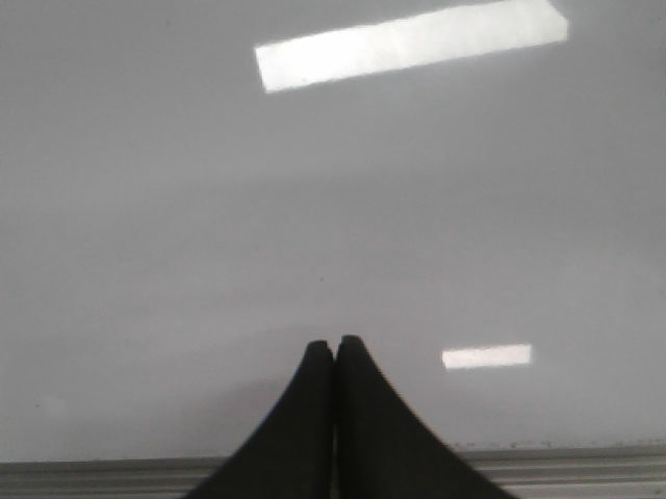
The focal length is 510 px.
The picture puts pixel <53, 301> at a depth of 16.0cm.
The range from the camera to pixel <514, 311> is 14.6cm.
The camera's distance to pixel <170, 235> comes out to 15.8cm.
Measured from the camera, pixel <500, 197> is 15.0cm away.
Along the camera's viewing axis, pixel <505, 420> is 14.2cm out.
From where the picture was taken, pixel <305, 203> is about 15.5cm away.
From the look of it, pixel <553, 20> is 15.4cm from the camera.
